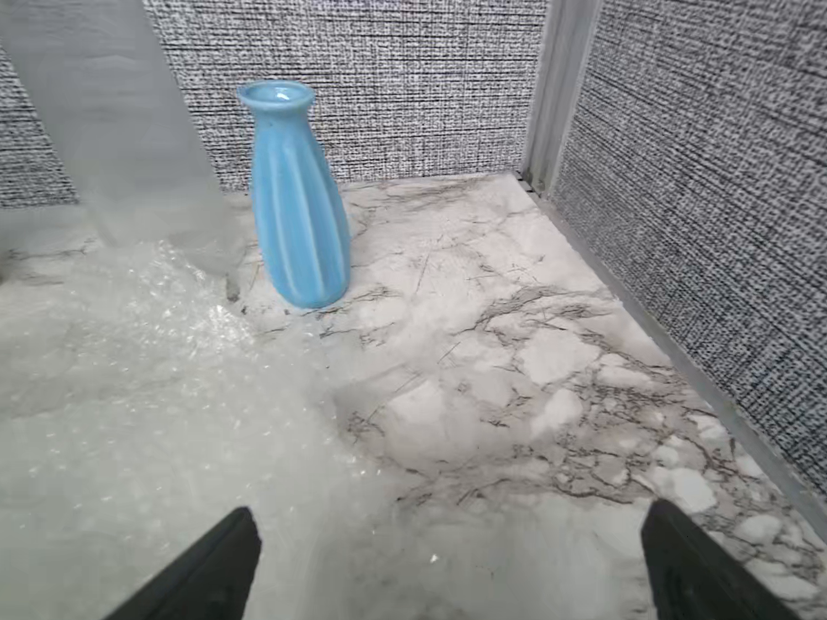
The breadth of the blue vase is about 4.9 cm.
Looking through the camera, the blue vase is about 21.9 cm away.
